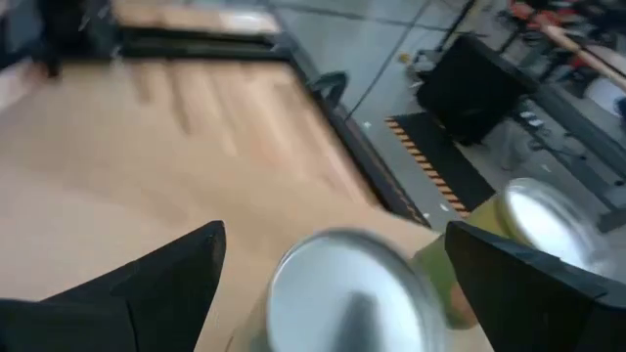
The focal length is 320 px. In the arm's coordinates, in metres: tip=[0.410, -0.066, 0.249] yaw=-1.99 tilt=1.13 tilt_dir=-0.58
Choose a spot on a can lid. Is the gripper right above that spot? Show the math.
Can lid: pixel (553, 224)
Where the gripper would land: (313, 269)
Gap right in the picture ≈ 0.149 m
Gap up in the picture ≈ 0.048 m
Picture right, in the arm's axes = (cos(yaw), sin(yaw)) = (cos(-1.99), sin(-1.99)) = (-0.407, -0.913)
Picture up, in the arm's axes = (-sin(yaw), cos(yaw)) = (0.913, -0.407)
Move = gap right · picture right + gap up · picture up = 0.149 · (-0.407, -0.913) + 0.048 · (0.913, -0.407) = (-0.017, -0.156) m
New position = tip + move = (0.410, -0.066) + (-0.017, -0.156) = (0.393, -0.222) m
Distance to move = √((-0.017)² + (-0.156)²) = 0.157 m
Lined up (within 0.02 m)? 0.157 ≥ 0.02, so no
